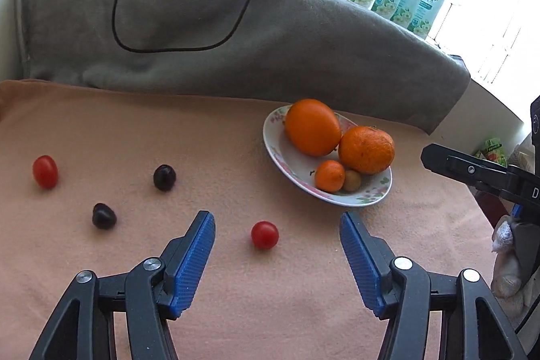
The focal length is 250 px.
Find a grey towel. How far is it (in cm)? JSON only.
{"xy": [301, 42], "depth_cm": 29.3}
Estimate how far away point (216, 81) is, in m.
0.305
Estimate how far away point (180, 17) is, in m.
0.242
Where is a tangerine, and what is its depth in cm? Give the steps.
Location: (312, 127)
Endpoints: (291, 106), (334, 149)
Size in the image = √((334 − 291)² + (149 − 106)²) = 61 px
True size ≈ 7.4 cm
Distance from the camera = focal length × true size ÷ size in the image = 250 × 7.4 ÷ 61 = 30.3 cm
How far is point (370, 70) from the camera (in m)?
0.360
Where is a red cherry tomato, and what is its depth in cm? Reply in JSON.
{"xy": [265, 234], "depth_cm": 20.3}
